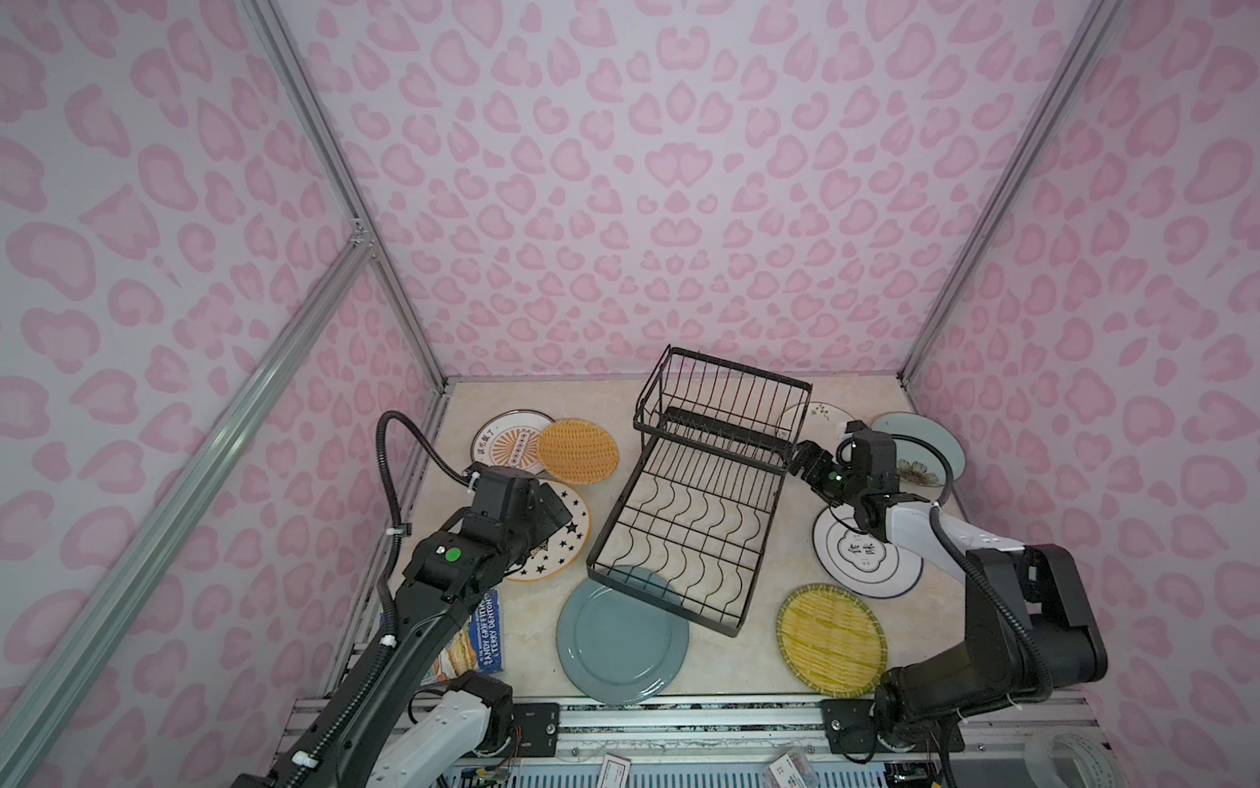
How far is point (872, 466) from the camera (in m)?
0.725
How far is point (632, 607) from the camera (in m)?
0.860
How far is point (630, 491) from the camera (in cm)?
97.9
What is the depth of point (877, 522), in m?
0.690
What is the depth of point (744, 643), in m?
0.833
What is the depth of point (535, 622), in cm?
85.8
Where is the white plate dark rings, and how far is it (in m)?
(867, 565), 0.914 m
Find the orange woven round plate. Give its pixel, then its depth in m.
(575, 451), 1.065 m
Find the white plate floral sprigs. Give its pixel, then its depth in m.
(821, 423), 0.889 m
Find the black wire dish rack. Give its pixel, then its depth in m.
(688, 535), 0.933 m
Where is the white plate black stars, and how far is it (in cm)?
(568, 545), 93.5 cm
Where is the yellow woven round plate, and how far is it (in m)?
(833, 642), 0.826 m
